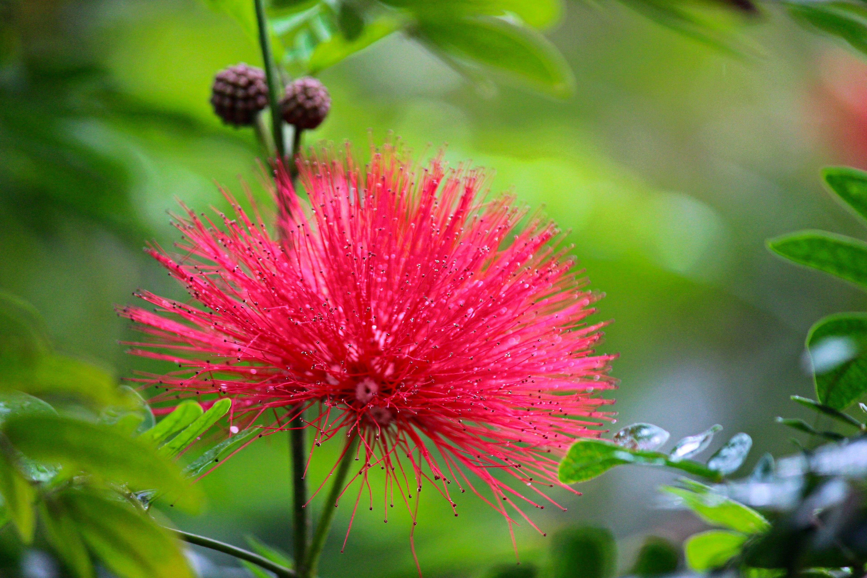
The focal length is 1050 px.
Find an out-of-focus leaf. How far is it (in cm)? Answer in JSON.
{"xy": [618, 455], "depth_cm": 12.5}
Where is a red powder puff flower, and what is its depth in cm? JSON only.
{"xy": [389, 325], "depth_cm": 15.3}
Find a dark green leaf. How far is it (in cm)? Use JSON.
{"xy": [504, 49], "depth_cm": 17.6}
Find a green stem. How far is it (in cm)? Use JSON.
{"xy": [299, 490], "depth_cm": 15.2}
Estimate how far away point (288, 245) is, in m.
0.155
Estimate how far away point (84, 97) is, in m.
0.204
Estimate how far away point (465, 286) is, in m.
0.154
